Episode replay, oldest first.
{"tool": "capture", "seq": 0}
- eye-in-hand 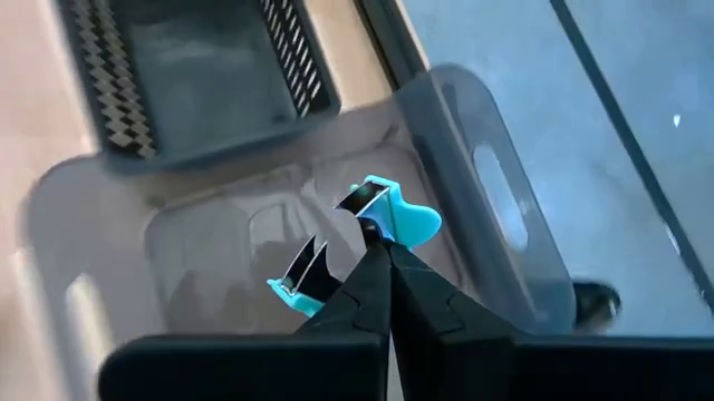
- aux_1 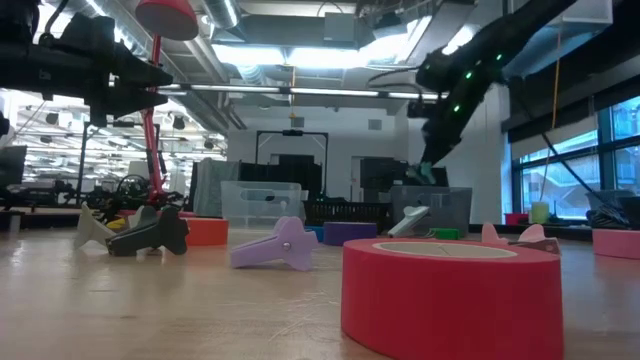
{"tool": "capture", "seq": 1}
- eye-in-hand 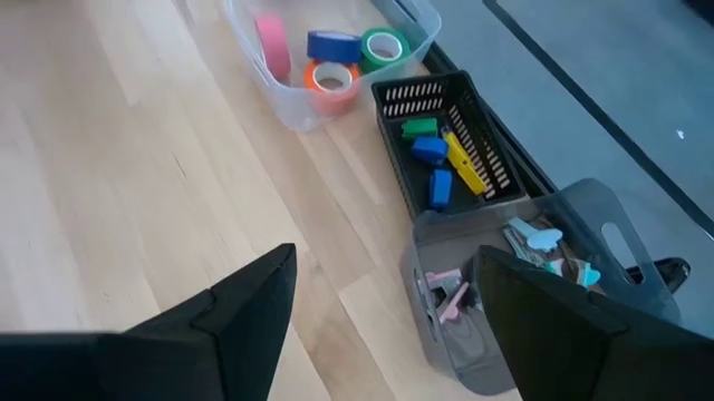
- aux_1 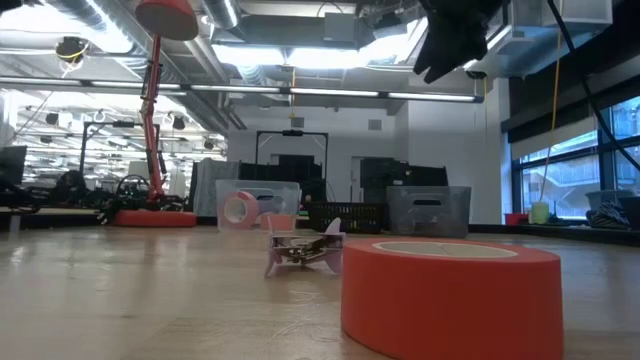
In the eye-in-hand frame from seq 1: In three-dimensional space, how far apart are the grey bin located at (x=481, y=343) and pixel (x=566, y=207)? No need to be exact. Around 0.15 metres.
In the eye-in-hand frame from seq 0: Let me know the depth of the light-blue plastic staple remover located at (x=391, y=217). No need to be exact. The light-blue plastic staple remover located at (x=391, y=217) sits about 0.13 metres away.
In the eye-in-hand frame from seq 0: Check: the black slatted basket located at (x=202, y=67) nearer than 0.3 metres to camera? Yep
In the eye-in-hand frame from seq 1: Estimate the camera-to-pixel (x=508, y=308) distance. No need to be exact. Depth: 0.09 metres.
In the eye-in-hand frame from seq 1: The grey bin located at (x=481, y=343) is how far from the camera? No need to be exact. Depth: 0.33 metres.
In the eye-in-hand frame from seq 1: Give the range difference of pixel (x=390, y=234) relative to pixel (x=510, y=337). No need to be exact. 0.28 metres, approximately.
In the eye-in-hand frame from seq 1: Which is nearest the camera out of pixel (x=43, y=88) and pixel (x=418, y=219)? Closer: pixel (x=418, y=219)
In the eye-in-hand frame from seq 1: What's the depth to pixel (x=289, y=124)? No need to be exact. Close to 0.39 metres.
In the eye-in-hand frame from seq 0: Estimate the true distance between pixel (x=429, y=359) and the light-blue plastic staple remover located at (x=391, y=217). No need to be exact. About 0.06 metres, straight-line.
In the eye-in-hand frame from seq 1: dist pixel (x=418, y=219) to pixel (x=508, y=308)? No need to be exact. About 0.20 metres apart.
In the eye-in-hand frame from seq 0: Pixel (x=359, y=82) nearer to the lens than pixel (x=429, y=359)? Nope
